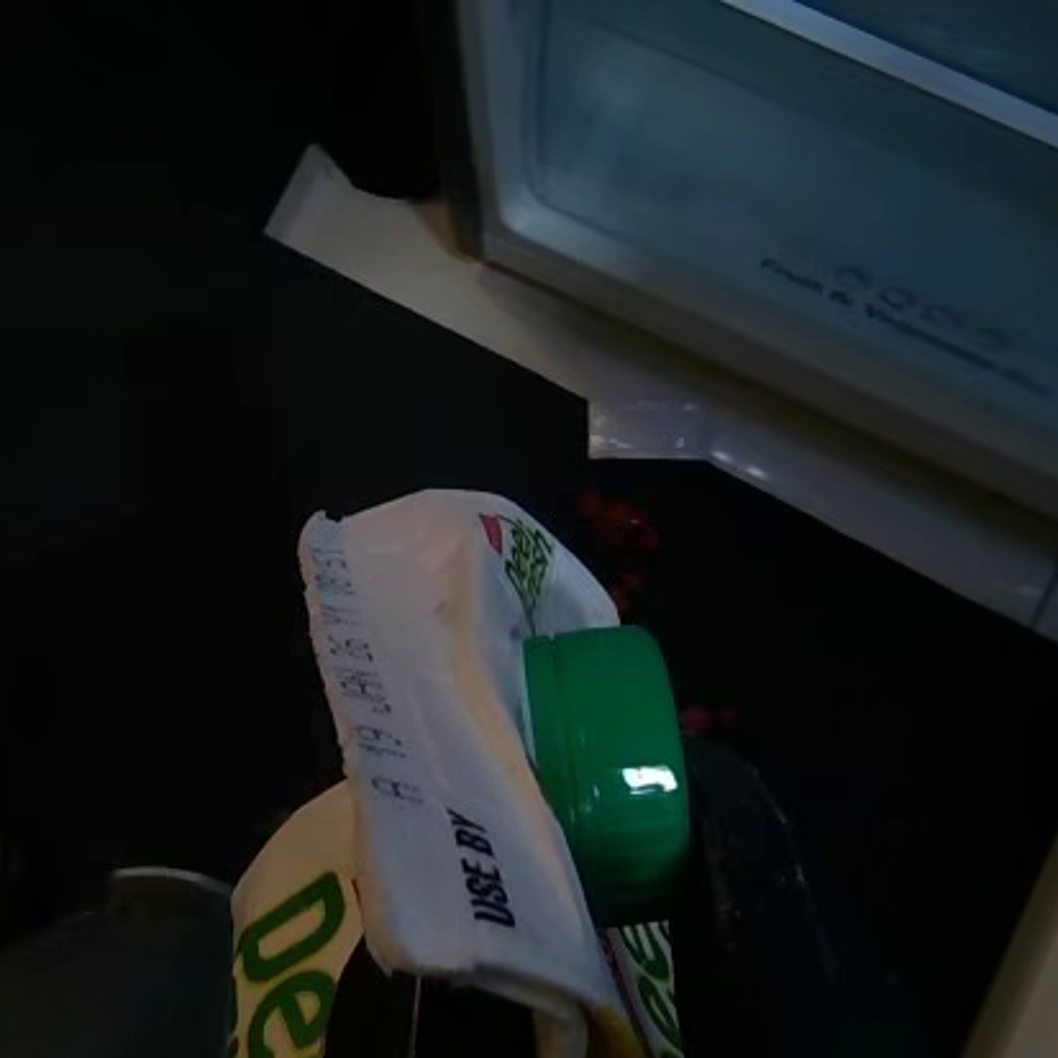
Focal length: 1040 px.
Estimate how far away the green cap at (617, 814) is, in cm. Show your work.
Actual span ≈ 2.5 cm
Endpoints: (587, 632), (635, 920)
Span in the image = sqrt((635 - 587)^2 + (920 - 632)^2) = 292 px
Distance = focal length * actual span / span in the image = 1040 * 2.5 / 292 = 8.9 cm
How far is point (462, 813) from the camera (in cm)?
7.0
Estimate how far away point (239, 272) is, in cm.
67.6
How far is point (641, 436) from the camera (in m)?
0.64
